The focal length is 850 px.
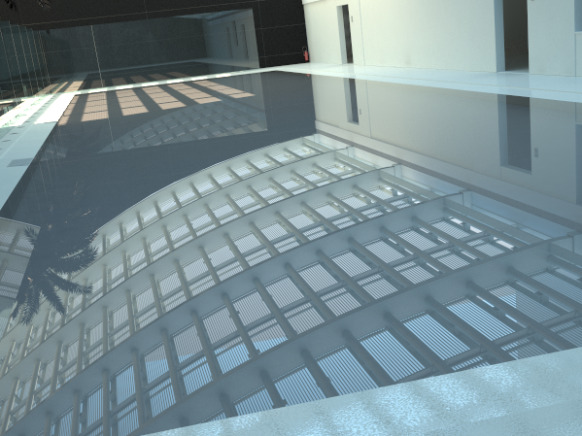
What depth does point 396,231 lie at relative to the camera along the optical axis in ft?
21.8

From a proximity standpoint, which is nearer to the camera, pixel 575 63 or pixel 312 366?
pixel 312 366

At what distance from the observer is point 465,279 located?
17.2 ft

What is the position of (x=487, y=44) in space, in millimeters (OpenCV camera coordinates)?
(4978, -4355, 21930)

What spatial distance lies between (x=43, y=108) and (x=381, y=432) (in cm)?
2690

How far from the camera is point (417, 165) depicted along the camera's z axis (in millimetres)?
9574

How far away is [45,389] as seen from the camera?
13.9ft

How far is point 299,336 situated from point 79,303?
1858mm

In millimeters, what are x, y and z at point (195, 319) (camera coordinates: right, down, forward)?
(-570, 614, 5064)

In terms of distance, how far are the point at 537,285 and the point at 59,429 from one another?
2.81 meters

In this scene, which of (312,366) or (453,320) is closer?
(312,366)

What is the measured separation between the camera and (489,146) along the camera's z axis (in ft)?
34.0

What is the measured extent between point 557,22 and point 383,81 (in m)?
6.18

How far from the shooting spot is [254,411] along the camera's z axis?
3.69 metres

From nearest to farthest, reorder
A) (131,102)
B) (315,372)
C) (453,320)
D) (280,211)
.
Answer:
(315,372) → (453,320) → (280,211) → (131,102)

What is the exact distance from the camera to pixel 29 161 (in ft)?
46.6

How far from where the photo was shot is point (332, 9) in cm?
3597

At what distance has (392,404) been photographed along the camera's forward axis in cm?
356

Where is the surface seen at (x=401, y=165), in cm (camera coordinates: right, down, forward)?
(126, -58, 969)

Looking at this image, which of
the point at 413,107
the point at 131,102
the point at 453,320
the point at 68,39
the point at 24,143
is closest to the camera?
the point at 453,320

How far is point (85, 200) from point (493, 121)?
6.09 metres

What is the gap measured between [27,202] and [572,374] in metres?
7.87

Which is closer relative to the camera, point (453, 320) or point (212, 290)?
point (453, 320)
